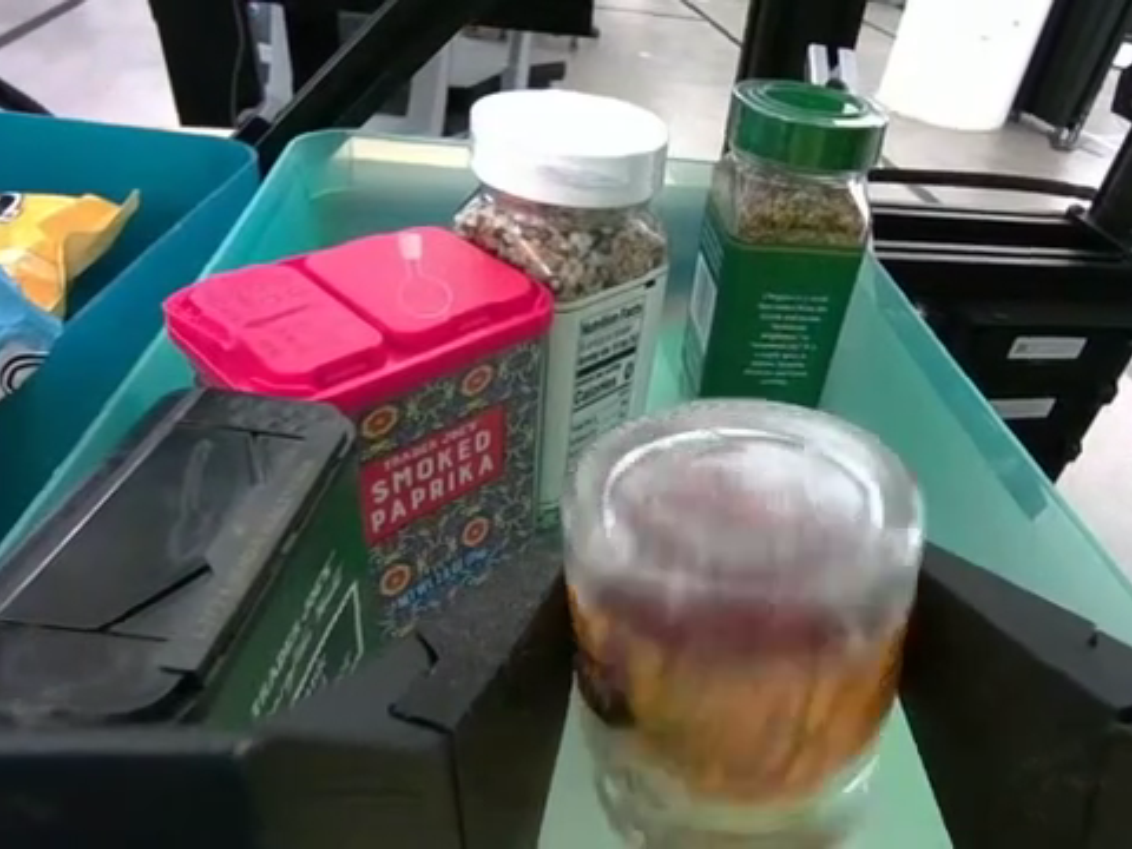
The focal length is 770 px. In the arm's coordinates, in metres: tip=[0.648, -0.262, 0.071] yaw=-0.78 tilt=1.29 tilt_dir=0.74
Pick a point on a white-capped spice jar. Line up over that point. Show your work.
White-capped spice jar: at (564, 237)
Spot straight below the gripper: (730, 565)
Offset right in the picture ≈ -0.033 m
Offset up in the picture ≈ 0.087 m
Picture right, in the arm's axes = (cos(yaw), sin(yaw)) = (cos(-0.78), sin(-0.78)) = (0.711, -0.703)
Picture up, in the arm's axes = (-sin(yaw), cos(yaw)) = (0.703, 0.711)
Move = offset right × picture right + offset up × picture up = -0.033 × (0.711, -0.703) + 0.087 × (0.703, 0.711) = (0.038, 0.085) m
Target = tip + move = (0.648, -0.262) + (0.038, 0.085) = (0.686, -0.177) m
Length of the move = √(0.038² + 0.085²) = 0.093 m
Lined up before moving (within 0.02 m)? 0.093 ≥ 0.02, so no
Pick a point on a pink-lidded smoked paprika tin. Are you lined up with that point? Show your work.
Pink-lidded smoked paprika tin: at (383, 390)
Spot straight below the gripper: (730, 565)
Offset right in the picture ≈ -0.060 m
Offset up in the picture ≈ 0.038 m
Picture right, in the arm's axes = (cos(yaw), sin(yaw)) = (cos(-0.78), sin(-0.78)) = (0.711, -0.703)
Picture up, in the arm's axes = (-sin(yaw), cos(yaw)) = (0.703, 0.711)
Move = offset right × picture right + offset up × picture up = -0.060 × (0.711, -0.703) + 0.038 × (0.703, 0.711) = (-0.016, 0.069) m
Target = tip + move = (0.648, -0.262) + (-0.016, 0.069) = (0.632, -0.193) m
Length of the move = √((-0.016)² + 0.069²) = 0.071 m
Lined up (within 0.02 m)? 0.071 ≥ 0.02, so no
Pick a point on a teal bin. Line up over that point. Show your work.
Teal bin: at (937, 411)
Spot straight below the gripper: (730, 565)
Offset right in the picture ≈ 0.067 m
Offset up in the picture ≈ 0.086 m
Picture right, in the arm's axes = (cos(yaw), sin(yaw)) = (cos(-0.78), sin(-0.78)) = (0.711, -0.703)
Picture up, in the arm's axes = (-sin(yaw), cos(yaw)) = (0.703, 0.711)
Move = offset right × picture right + offset up × picture up = 0.067 × (0.711, -0.703) + 0.086 × (0.703, 0.711) = (0.108, 0.014) m
Target = tip + move = (0.648, -0.262) + (0.108, 0.014) = (0.756, -0.248) m
Length of the move = √(0.108² + 0.014²) = 0.109 m
Lined up before moving (within 0.02 m)? 0.109 ≥ 0.02, so no
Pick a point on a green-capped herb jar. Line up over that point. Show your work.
Green-capped herb jar: at (793, 237)
Spot straight below the gripper: (730, 565)
Offset right in the picture ≈ 0.029 m
Offset up in the picture ≈ 0.131 m
Picture right, in the arm's axes = (cos(yaw), sin(yaw)) = (cos(-0.78), sin(-0.78)) = (0.711, -0.703)
Picture up, in the arm's axes = (-sin(yaw), cos(yaw)) = (0.703, 0.711)
Move = offset right × picture right + offset up × picture up = 0.029 × (0.711, -0.703) + 0.131 × (0.703, 0.711) = (0.113, 0.073) m
Target = tip + move = (0.648, -0.262) + (0.113, 0.073) = (0.761, -0.189) m
Length of the move = √(0.113² + 0.073²) = 0.135 m
Lined up before moving (within 0.02 m)? 0.135 ≥ 0.02, so no
